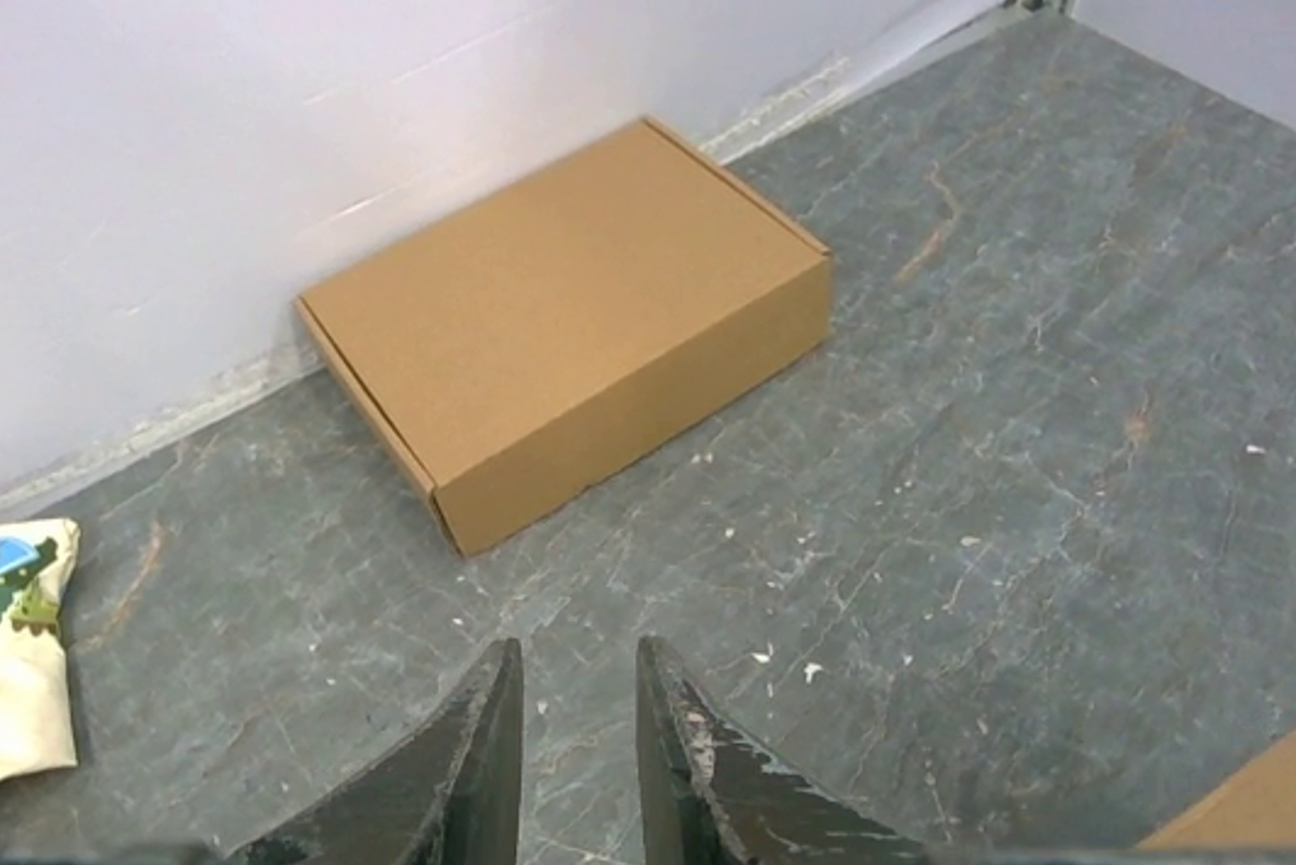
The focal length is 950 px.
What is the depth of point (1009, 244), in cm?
59.9
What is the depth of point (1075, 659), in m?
0.446
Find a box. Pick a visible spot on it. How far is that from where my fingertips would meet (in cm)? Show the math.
Where the fingertips would meet: pixel (567, 660), depth ~ 14.9 cm
Box: pixel (527, 344), depth ~ 52.0 cm
Ahead = object depth - fingertip depth = 52.0 - 14.9 = 37.1 cm
Right of the fingertips ~ -2.8 cm
Down from the fingertips ~ -12.4 cm
Distance = sqrt(ahead**2 + right**2 + down**2) = sqrt(37.1**2 + (-2.8)**2 + (-12.4)**2) = 39.2 cm
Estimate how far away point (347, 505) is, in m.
0.557
